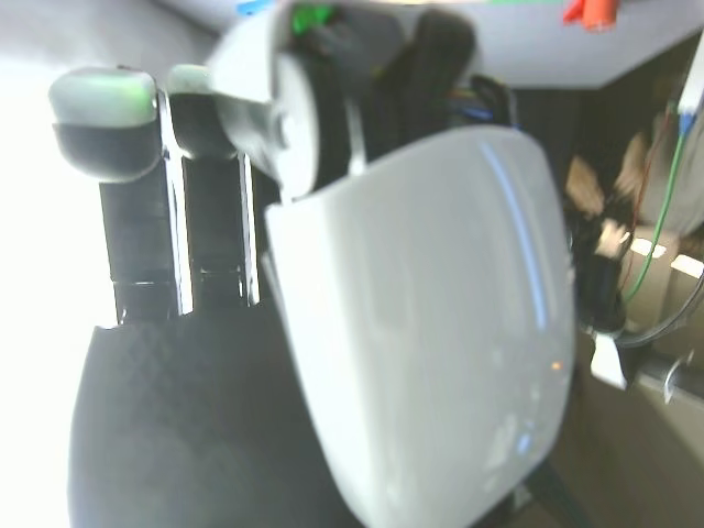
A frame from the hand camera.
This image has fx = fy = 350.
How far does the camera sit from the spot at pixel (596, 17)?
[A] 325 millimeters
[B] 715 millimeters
A

